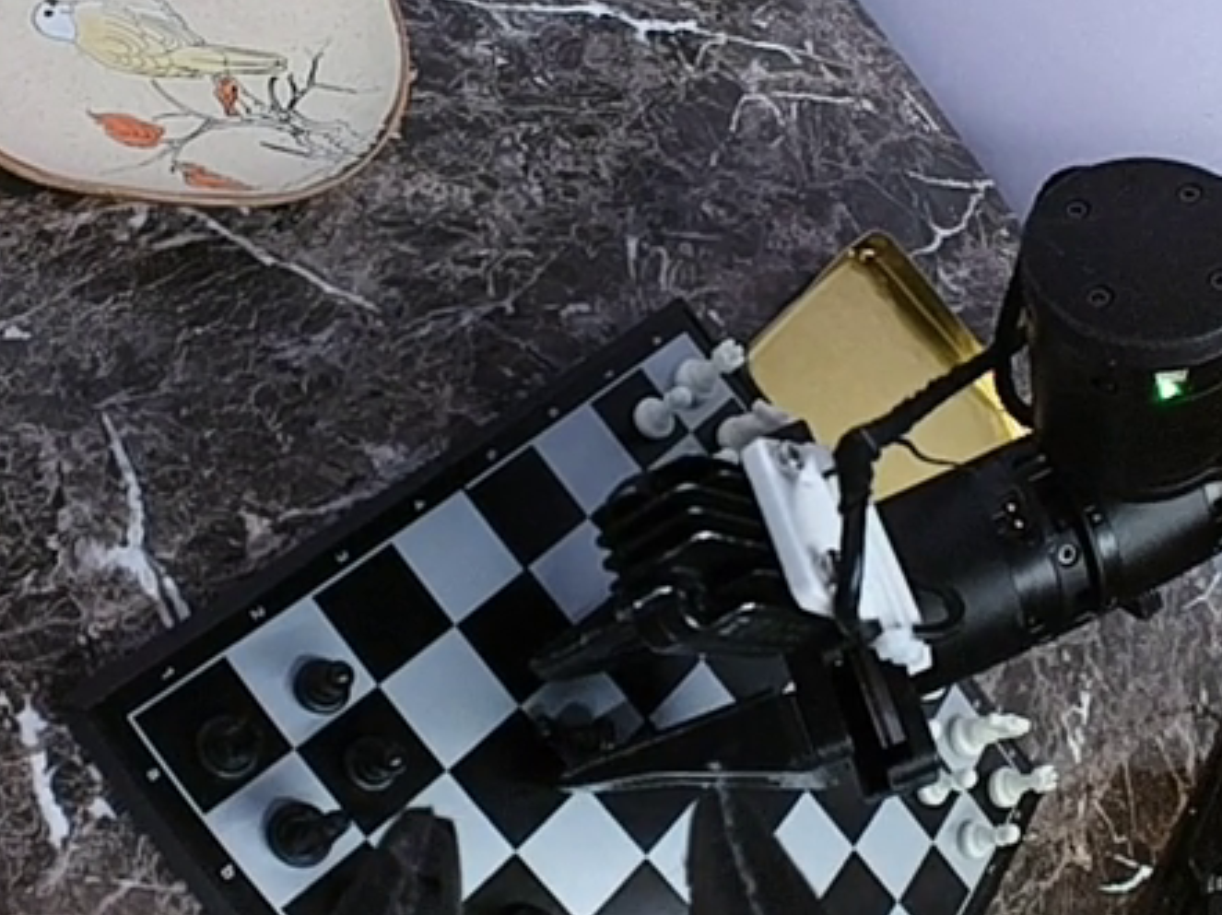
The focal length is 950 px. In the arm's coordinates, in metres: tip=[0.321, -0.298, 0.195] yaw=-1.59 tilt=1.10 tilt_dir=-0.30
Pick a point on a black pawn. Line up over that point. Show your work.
Black pawn: at (305, 833)
Where the gripper would land: (263, 871)
Offset right in the image ≈ 0.010 m
Offset up in the image ≈ 0.011 m
Image right, in the arm's axes = (cos(yaw), sin(yaw)) = (cos(-1.59), sin(-1.59)) = (-0.019, -1.000)
Image up, in the arm's axes = (-sin(yaw), cos(yaw)) = (1.000, -0.019)
Move = offset right · image right + offset up · image up = 0.010 · (-0.019, -1.000) + 0.011 · (1.000, -0.019) = (0.011, -0.010) m
Goal = tip + move = (0.321, -0.298) + (0.011, -0.010) = (0.332, -0.308) m
Distance to move = √(0.011² + (-0.010)²) = 0.015 m
Lined up before moving (within 0.02 m)? 0.015 < 0.02, so yes
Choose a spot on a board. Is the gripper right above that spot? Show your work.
Board: at (446, 584)
Where the gripper would land: (263, 871)
Offset right in the image ≈ 0.047 m
Offset up in the image ≈ 0.091 m
Image right, in the arm's axes = (cos(yaw), sin(yaw)) = (cos(-1.59), sin(-1.59)) = (-0.019, -1.000)
Image up, in the arm's axes = (-sin(yaw), cos(yaw)) = (1.000, -0.019)
Move = offset right · image right + offset up · image up = 0.047 · (-0.019, -1.000) + 0.091 · (1.000, -0.019) = (0.090, -0.049) m
Goal = tip + move = (0.321, -0.298) + (0.090, -0.049) = (0.411, -0.347) m
Distance to move = √(0.090² + (-0.049)²) = 0.102 m
Lined up (within 0.02 m)? 0.102 ≥ 0.02, so no
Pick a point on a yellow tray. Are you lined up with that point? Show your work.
Yellow tray: at (869, 333)
Where the gripper would land: (263, 871)
Offset right in the image ≈ 0.273 m
Offset up in the image ≈ 0.263 m
Image right, in the arm's axes = (cos(yaw), sin(yaw)) = (cos(-1.59), sin(-1.59)) = (-0.019, -1.000)
Image up, in the arm's axes = (-sin(yaw), cos(yaw)) = (1.000, -0.019)
Move = offset right · image right + offset up · image up = 0.273 · (-0.019, -1.000) + 0.263 · (1.000, -0.019) = (0.258, -0.278) m
Goal = tip + move = (0.321, -0.298) + (0.258, -0.278) = (0.579, -0.576) m
Distance to move = √(0.258² + (-0.278)²) = 0.379 m
Lined up (within 0.02 m)? 0.379 ≥ 0.02, so no
